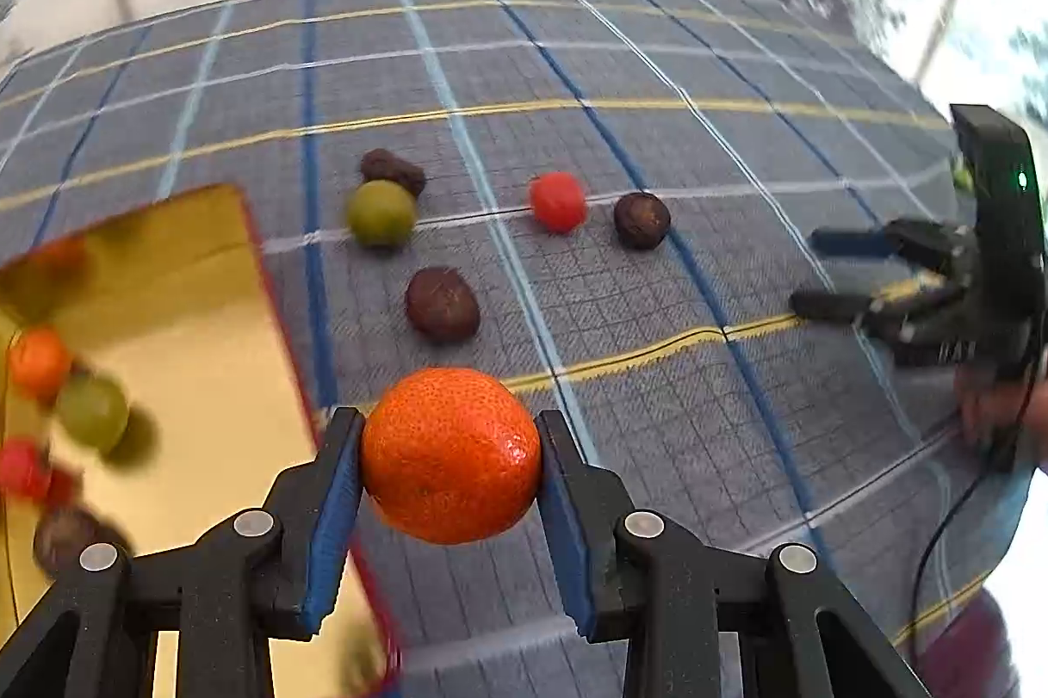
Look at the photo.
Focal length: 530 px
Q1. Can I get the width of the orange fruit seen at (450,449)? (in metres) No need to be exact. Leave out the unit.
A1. 0.04

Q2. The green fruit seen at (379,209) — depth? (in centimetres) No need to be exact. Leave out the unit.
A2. 27

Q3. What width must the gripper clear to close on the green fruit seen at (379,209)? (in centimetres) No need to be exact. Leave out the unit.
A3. 4

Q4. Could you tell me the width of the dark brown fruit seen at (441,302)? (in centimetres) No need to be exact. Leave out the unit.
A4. 3

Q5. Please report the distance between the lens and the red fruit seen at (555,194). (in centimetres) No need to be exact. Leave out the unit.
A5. 28

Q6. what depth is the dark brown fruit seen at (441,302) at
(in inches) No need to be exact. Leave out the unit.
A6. 9

